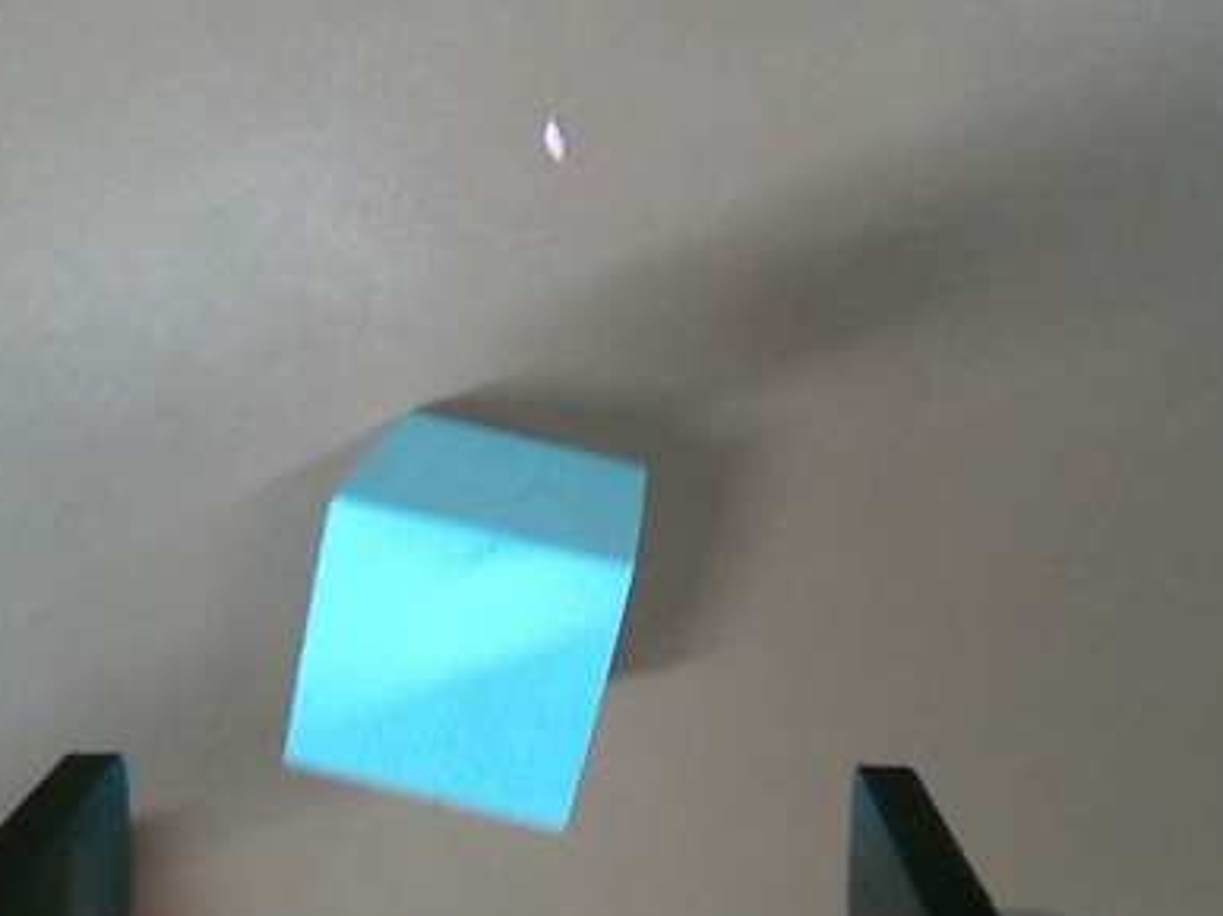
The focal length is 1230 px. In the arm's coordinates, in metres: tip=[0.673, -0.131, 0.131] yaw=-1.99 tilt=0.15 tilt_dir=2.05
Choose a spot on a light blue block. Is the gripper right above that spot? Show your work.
Light blue block: pixel (478, 548)
Spot straight below the gripper: (551, 609)
Error right in the image: about -0.014 m
Error up in the image: about 0.012 m
Image right, in the arm's axes = (cos(yaw), sin(yaw)) = (cos(-1.99), sin(-1.99)) = (-0.407, -0.913)
Image up, in the arm's axes = (-sin(yaw), cos(yaw)) = (0.913, -0.407)
Move = error right * image right + error up * image up = -0.014 * (-0.407, -0.913) + 0.012 * (0.913, -0.407) = (0.017, 0.008) m
Goal = tip + move = (0.673, -0.131) + (0.017, 0.008) = (0.690, -0.123) m
Length of the move = sqrt(0.017^2 + 0.008^2) = 0.019 m
Lined up (within 0.02 m)? 0.019 < 0.02, so yes
